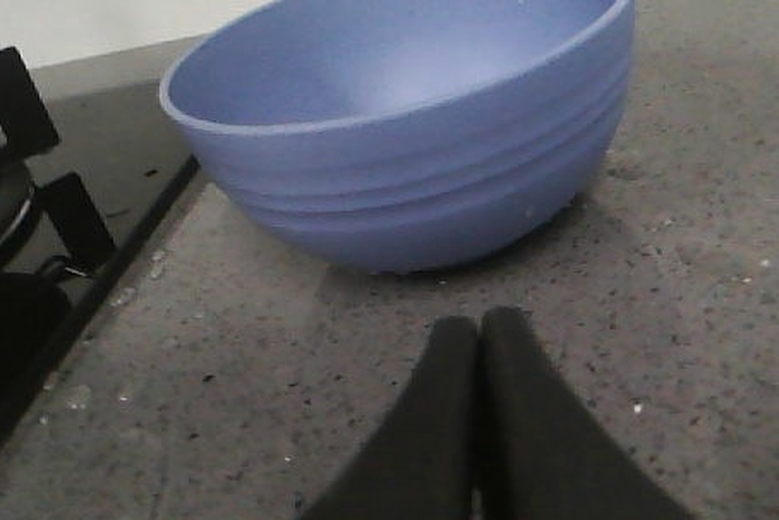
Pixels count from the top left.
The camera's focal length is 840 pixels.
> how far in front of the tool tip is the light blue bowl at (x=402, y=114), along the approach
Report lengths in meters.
0.090 m
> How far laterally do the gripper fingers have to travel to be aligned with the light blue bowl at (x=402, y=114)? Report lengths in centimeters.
left: 1.9 cm
